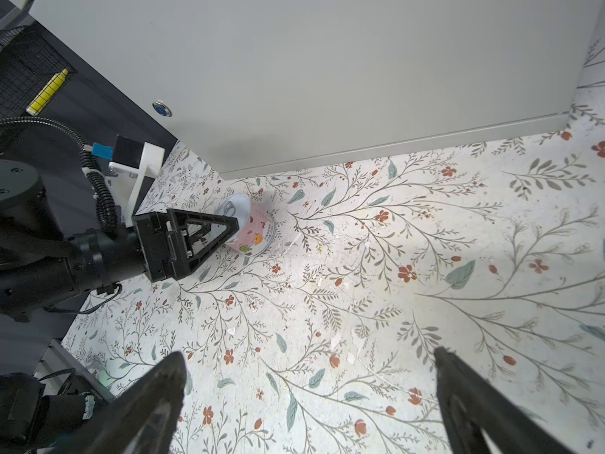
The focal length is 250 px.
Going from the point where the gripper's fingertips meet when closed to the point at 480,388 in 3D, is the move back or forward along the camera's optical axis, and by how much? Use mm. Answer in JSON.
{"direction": "back", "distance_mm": 26}

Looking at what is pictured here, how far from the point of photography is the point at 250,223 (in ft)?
1.162

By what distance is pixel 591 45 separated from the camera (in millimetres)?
267

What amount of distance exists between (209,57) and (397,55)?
0.208m

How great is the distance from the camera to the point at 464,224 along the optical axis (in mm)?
259

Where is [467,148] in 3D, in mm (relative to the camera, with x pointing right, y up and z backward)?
(198, 87, -293)

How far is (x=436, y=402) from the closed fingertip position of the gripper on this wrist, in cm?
18.4

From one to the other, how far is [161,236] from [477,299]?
308mm

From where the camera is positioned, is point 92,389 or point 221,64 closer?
point 221,64

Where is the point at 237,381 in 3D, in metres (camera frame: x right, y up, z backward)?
(-0.079, -0.178, -0.323)

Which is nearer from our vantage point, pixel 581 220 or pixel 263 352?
pixel 581 220

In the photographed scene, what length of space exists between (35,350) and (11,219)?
64.2cm

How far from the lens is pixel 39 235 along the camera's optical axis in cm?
22.4

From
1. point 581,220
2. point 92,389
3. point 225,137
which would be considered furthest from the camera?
point 92,389

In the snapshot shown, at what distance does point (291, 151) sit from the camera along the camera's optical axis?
404 millimetres

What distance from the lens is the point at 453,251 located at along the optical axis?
25.4 centimetres

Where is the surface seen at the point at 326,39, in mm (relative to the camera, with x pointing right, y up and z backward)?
(23, 168, -238)

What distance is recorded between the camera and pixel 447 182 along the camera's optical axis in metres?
0.289

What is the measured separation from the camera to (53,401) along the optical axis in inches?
16.04

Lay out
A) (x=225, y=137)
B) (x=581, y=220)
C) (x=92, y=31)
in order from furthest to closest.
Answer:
(x=225, y=137), (x=92, y=31), (x=581, y=220)

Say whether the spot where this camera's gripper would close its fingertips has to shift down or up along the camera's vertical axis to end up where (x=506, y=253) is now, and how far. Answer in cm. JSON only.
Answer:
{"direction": "up", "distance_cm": 2.6}

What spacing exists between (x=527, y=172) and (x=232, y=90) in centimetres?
34.7

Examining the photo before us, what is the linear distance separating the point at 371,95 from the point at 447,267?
0.190 m

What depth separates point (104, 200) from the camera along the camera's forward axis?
265 mm

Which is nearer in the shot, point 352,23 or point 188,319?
point 352,23

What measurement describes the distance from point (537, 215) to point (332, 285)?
21.4cm

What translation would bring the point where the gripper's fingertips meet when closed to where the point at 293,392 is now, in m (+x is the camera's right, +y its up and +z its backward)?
(-0.011, -0.119, -0.184)
